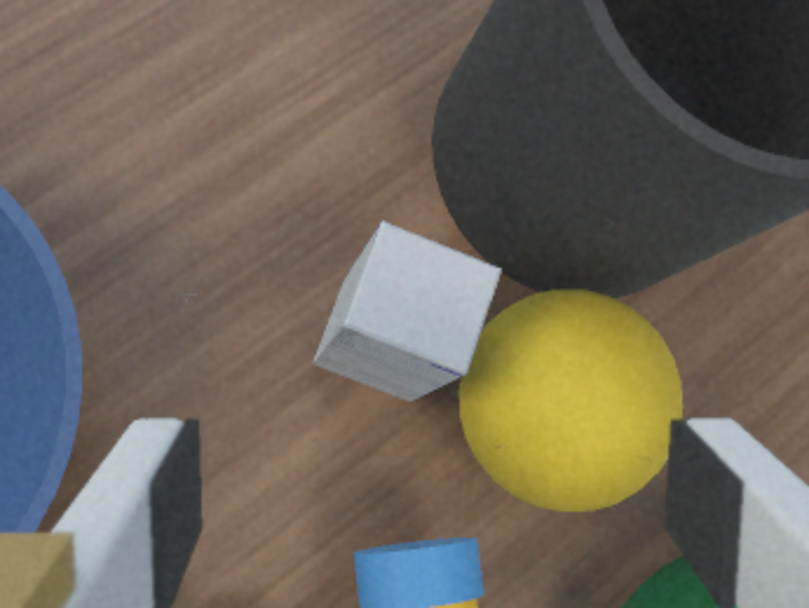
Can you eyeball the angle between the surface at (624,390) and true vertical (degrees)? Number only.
82
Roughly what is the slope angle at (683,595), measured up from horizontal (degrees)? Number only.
90
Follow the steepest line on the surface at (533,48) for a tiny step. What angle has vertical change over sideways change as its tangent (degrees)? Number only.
90
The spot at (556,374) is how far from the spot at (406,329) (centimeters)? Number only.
4
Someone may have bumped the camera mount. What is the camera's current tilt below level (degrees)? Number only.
74
